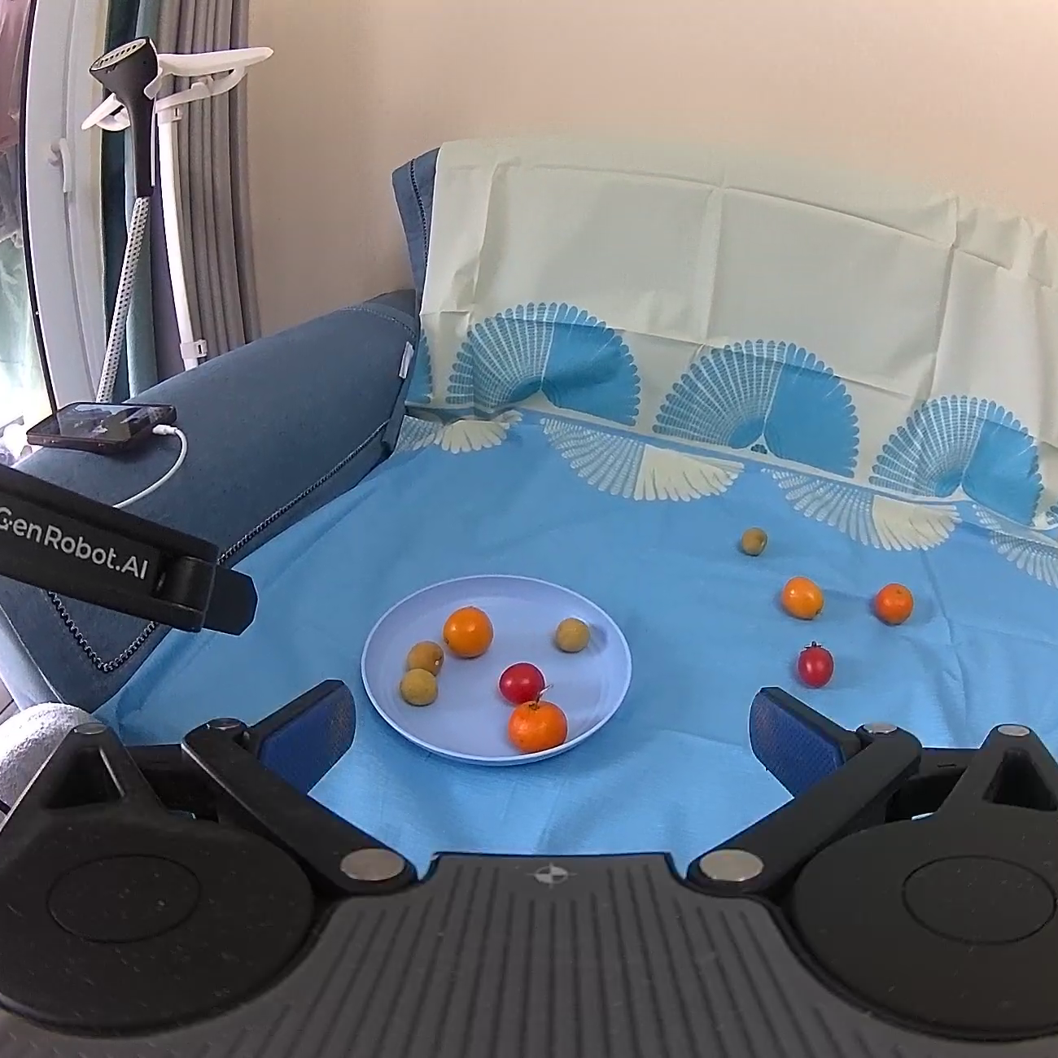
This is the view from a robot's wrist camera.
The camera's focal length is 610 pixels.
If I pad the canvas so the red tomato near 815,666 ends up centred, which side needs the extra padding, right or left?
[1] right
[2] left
1
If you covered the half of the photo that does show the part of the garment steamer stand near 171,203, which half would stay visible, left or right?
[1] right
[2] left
1
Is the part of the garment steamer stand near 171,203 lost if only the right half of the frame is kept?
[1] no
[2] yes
2
